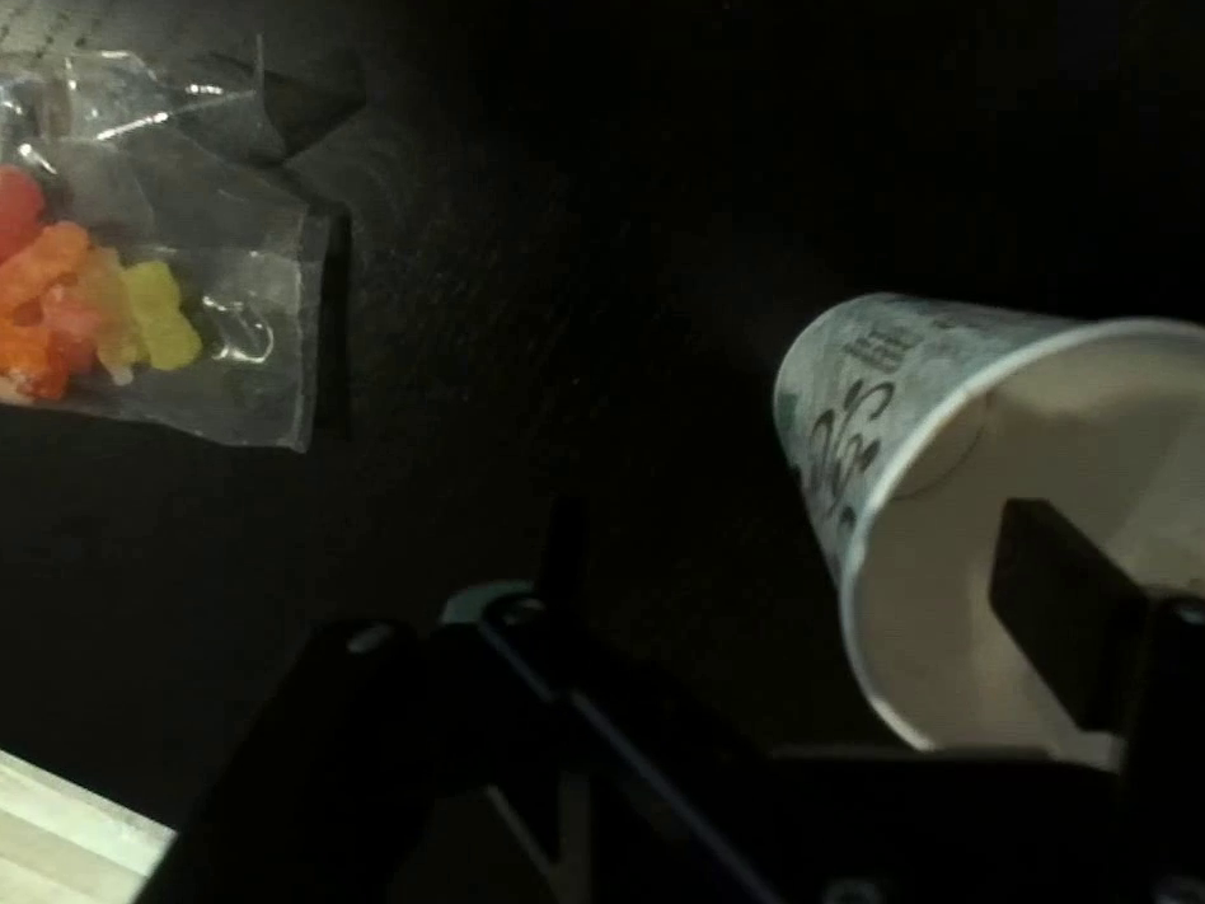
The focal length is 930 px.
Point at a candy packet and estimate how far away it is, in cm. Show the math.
Pixel: (59, 260)
Edges: (40, 405), (69, 55)
Size in pixels = sqrt((69 - 40)**2 + (405 - 55)**2) = 351 px
Physical size ~ 8.4 cm
Depth = focal length * physical size / size in pixels = 930 * 8.4 / 351 = 22.3 cm
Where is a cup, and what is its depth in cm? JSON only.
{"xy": [1195, 441], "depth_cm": 18.2}
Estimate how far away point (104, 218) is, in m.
0.224
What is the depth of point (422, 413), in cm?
25.8
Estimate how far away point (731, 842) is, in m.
0.073
